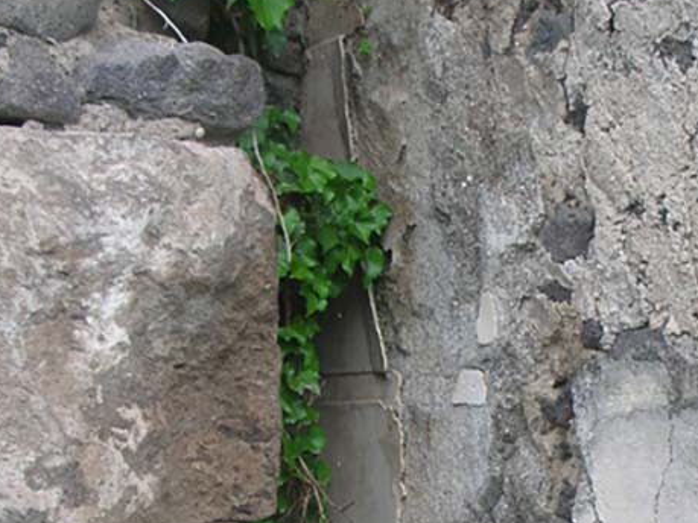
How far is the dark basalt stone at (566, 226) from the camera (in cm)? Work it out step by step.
Edges: (566, 198), (566, 262)
Real size ≈ 9.4 cm
Size in pixels = 262 - 198 = 64 px
Focal length ≈ 1570 px
Distance from the camera = focal length * real size / size in pixels = 1570 * 9.4 / 64 = 230.6 cm
